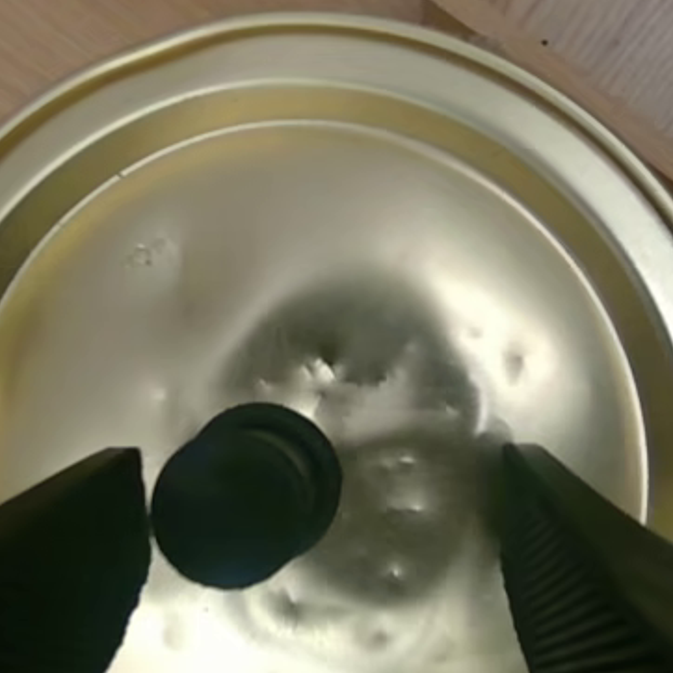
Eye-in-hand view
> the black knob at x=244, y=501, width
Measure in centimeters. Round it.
2 centimeters
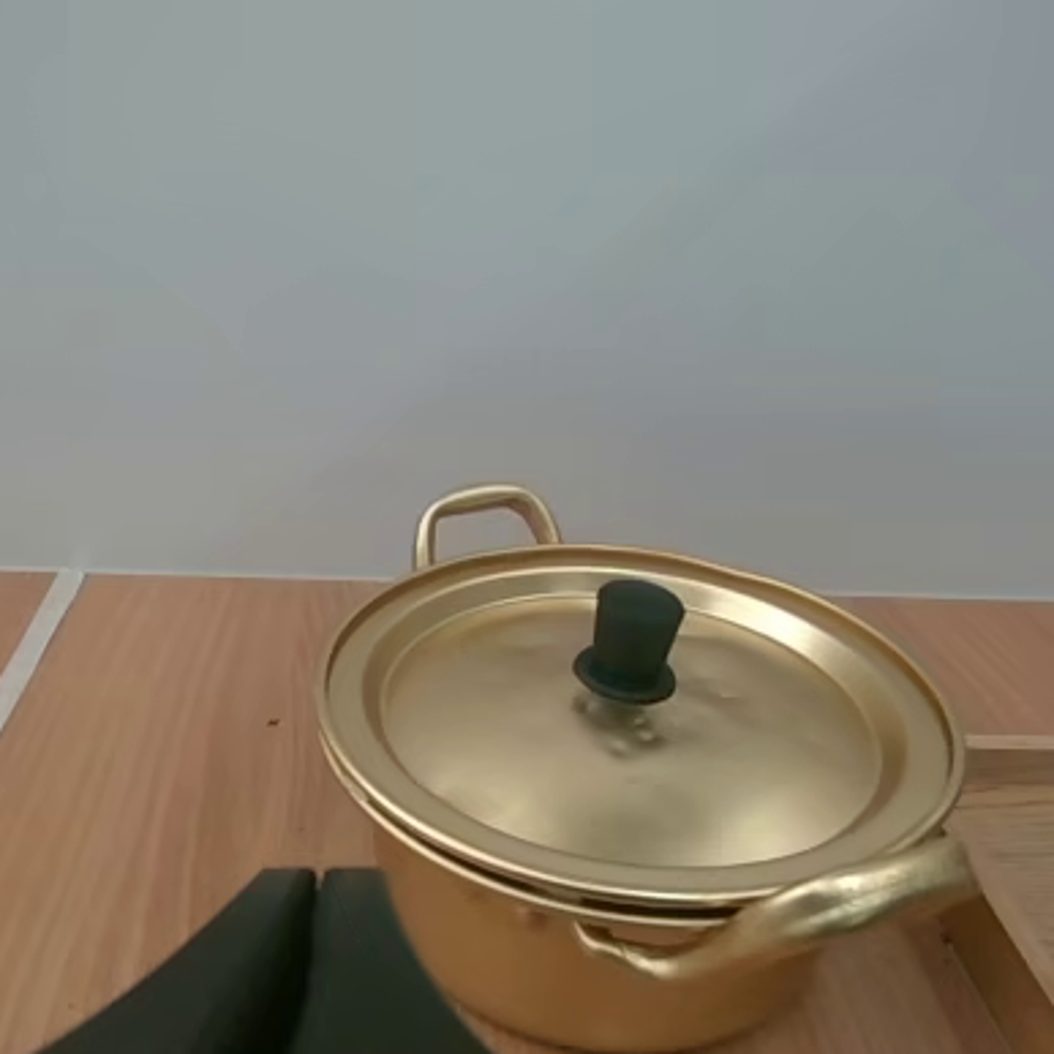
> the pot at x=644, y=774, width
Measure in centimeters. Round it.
16 centimeters
